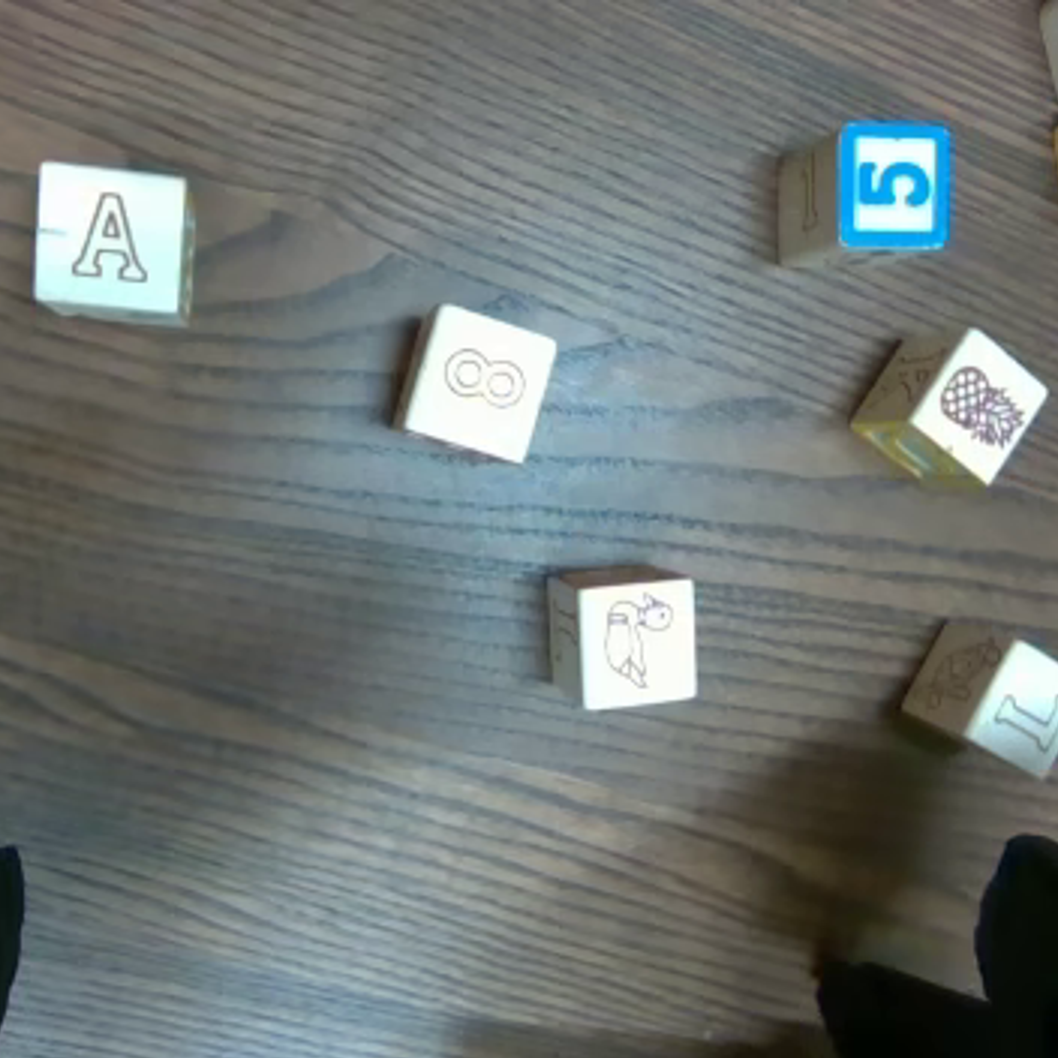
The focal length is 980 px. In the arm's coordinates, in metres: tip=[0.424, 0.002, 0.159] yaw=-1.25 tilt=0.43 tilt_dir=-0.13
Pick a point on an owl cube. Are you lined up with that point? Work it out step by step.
Owl cube: pixel (626, 605)
Spot straight below the gripper: (340, 626)
Offset right in the image ≈ 0.067 m
Offset up in the image ≈ 0.009 m
Image right, in the arm's axes = (cos(yaw), sin(yaw)) = (cos(-1.25), sin(-1.25)) = (0.315, -0.949)
Image up, in the arm's axes = (-sin(yaw), cos(yaw)) = (0.949, 0.315)
Move = offset right · image right + offset up · image up = 0.067 · (0.315, -0.949) + 0.009 · (0.949, 0.315) = (0.030, -0.061) m
Goal = tip + move = (0.424, 0.002) + (0.030, -0.061) = (0.454, -0.059) m
Distance to move = √(0.030² + (-0.061)²) = 0.068 m
Lined up (within 0.02 m)? 0.068 ≥ 0.02, so no
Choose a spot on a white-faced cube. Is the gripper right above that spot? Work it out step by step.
White-faced cube: pixel (479, 371)
Spot straight below the gripper: (340, 626)
Offset right in the image ≈ 0.030 m
Offset up in the image ≈ 0.064 m
Image right, in the arm's axes = (cos(yaw), sin(yaw)) = (cos(-1.25), sin(-1.25)) = (0.315, -0.949)
Image up, in the arm's axes = (-sin(yaw), cos(yaw)) = (0.949, 0.315)
Move = offset right · image right + offset up · image up = 0.030 · (0.315, -0.949) + 0.064 · (0.949, 0.315) = (0.070, -0.008) m
Goal = tip + move = (0.424, 0.002) + (0.070, -0.008) = (0.494, -0.006) m
Distance to move = √(0.070² + (-0.008)²) = 0.070 m
Lined up (within 0.02 m)? 0.070 ≥ 0.02, so no
